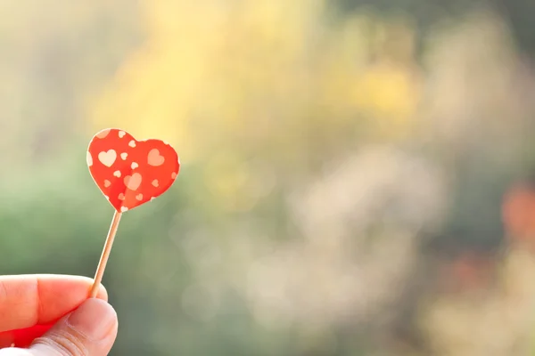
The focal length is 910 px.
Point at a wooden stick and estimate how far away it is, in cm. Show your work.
Location: (105, 254)
Endpoints: (92, 297), (119, 212)
Size in pixels = sqrt((119 - 92)^2 + (297 - 212)^2) = 89 px
Physical size: about 3.0 cm
Depth = focal length * physical size / size in pixels = 910 * 3.0 / 89 = 30.7 cm
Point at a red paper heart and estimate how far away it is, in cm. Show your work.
Location: (131, 167)
Endpoints: (87, 156), (174, 179)
Size in pixels = sqrt((174 - 87)^2 + (179 - 156)^2) = 90 px
Physical size: about 3.1 cm
Depth = focal length * physical size / size in pixels = 910 * 3.1 / 90 = 31.3 cm
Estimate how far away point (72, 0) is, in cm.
40.2
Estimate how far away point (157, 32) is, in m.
0.411
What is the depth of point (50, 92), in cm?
40.5
